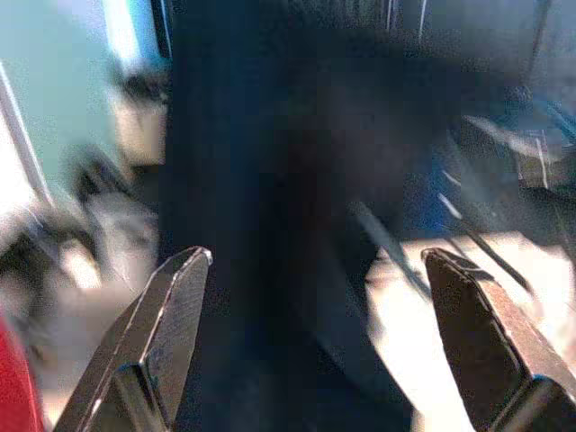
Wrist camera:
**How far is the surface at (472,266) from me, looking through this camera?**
Roughly 0.096 m.

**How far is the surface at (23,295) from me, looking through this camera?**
Roughly 0.838 m.

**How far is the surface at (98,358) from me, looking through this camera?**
Roughly 0.069 m.

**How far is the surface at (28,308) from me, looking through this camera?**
Roughly 0.836 m.

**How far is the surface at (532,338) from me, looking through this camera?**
Roughly 0.072 m.

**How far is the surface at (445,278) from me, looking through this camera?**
Roughly 0.093 m.

